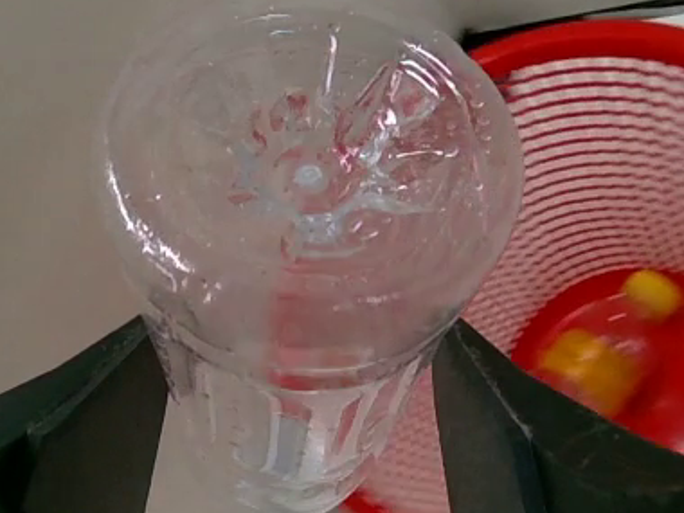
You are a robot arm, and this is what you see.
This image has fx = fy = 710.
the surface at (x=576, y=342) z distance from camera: 44.5 cm
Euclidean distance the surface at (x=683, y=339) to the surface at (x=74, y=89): 40.6 cm
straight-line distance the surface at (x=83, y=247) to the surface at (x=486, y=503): 38.3 cm
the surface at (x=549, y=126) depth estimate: 39.4 cm
